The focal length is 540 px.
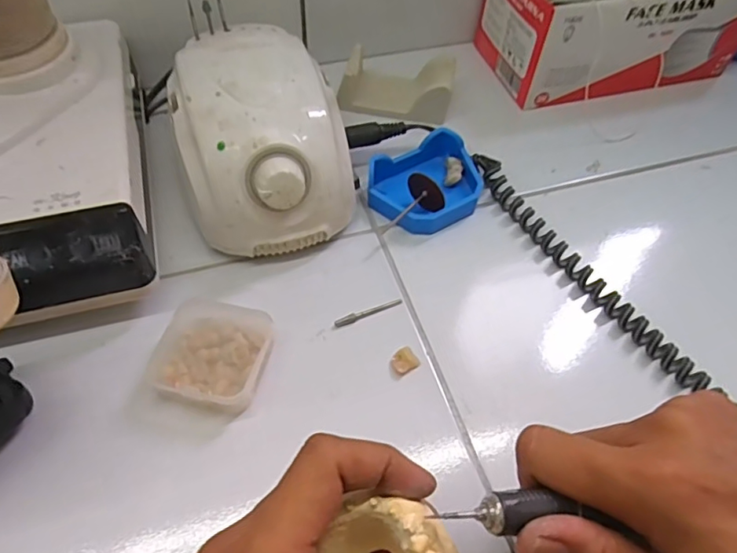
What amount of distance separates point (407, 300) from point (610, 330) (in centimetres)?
12.4

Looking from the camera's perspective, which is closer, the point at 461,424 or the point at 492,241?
the point at 461,424

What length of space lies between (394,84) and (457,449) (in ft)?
0.995

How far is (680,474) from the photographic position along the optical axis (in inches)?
7.51

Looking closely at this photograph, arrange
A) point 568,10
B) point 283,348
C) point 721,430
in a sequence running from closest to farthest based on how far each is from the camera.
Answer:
point 721,430 → point 283,348 → point 568,10

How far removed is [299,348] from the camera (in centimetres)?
31.1

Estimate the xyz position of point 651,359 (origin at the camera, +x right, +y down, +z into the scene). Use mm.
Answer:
(164, 48, 313)

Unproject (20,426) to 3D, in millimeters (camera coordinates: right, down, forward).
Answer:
(-179, 77, 277)

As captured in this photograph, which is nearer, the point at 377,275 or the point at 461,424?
the point at 461,424

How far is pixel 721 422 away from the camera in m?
0.215

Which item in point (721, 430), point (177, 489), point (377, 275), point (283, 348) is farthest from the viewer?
point (377, 275)

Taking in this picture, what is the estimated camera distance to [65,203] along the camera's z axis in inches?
11.01

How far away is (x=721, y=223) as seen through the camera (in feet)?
1.690

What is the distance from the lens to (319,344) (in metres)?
0.314

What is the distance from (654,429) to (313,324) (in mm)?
184

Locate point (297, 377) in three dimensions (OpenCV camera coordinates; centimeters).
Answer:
(-4.0, 5.6, 30.2)

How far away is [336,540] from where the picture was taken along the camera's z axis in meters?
0.214

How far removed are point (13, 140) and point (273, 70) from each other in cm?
15.2

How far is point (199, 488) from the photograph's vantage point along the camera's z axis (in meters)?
0.267

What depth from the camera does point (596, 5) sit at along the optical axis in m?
0.382

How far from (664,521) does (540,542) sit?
1.70 inches

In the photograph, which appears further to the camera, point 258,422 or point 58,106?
point 58,106

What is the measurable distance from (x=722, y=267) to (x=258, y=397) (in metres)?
0.471
